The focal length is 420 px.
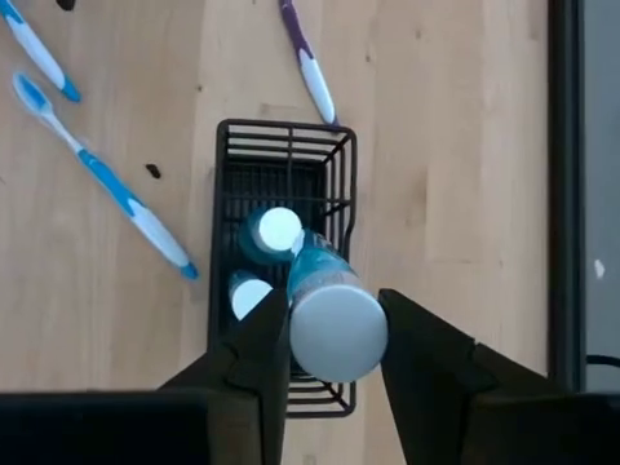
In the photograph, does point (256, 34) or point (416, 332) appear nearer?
point (416, 332)

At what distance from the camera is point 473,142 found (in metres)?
0.357

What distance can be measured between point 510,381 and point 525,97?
14.77 inches

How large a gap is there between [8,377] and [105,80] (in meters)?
0.217

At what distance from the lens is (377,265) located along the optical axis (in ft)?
1.086

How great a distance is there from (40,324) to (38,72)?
17.8 cm

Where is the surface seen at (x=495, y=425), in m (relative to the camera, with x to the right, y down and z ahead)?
(0.023, 0.024, 0.053)

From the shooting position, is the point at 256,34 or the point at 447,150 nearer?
the point at 256,34

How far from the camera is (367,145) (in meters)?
0.337

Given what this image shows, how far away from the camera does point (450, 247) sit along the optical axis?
34.6 cm

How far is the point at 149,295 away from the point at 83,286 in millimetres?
45

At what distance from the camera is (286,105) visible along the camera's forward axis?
1.067ft

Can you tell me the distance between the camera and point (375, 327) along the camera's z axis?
9.1 centimetres

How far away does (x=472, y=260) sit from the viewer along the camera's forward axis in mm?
349

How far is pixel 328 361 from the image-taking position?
0.090m

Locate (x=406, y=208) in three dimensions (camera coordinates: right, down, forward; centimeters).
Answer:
(7.7, -1.9, 34.0)

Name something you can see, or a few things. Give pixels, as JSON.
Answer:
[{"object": "small black wire-mesh holder", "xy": [283, 154]}]

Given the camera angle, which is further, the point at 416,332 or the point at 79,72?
the point at 79,72
